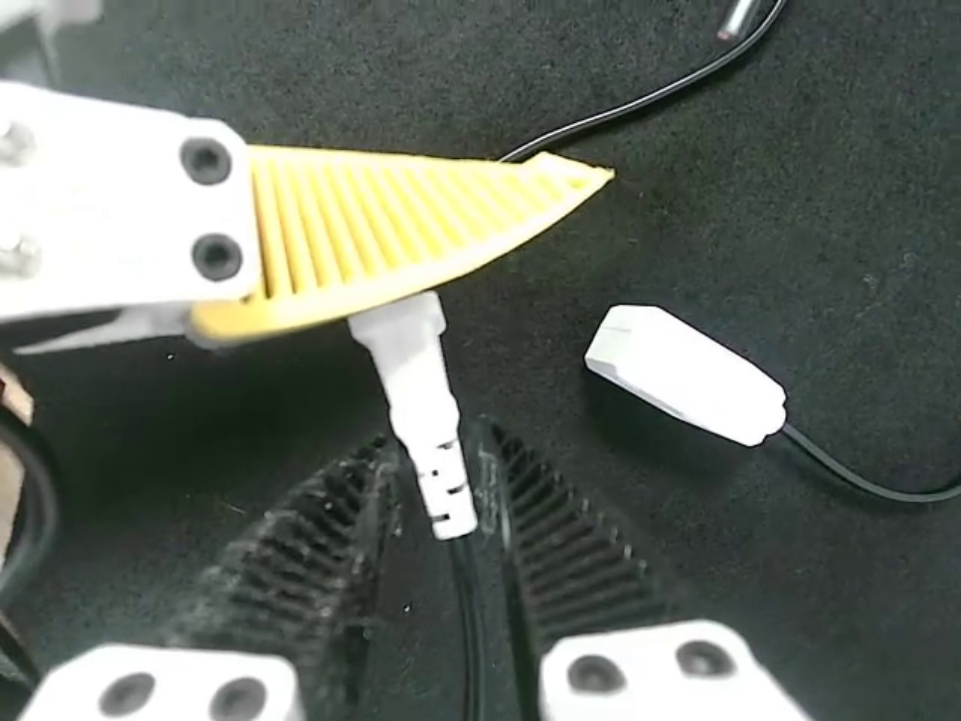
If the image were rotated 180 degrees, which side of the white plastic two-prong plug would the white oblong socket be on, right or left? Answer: Left
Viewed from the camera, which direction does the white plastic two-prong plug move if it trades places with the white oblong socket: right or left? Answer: Right
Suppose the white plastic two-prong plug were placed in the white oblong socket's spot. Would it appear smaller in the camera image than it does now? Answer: Yes
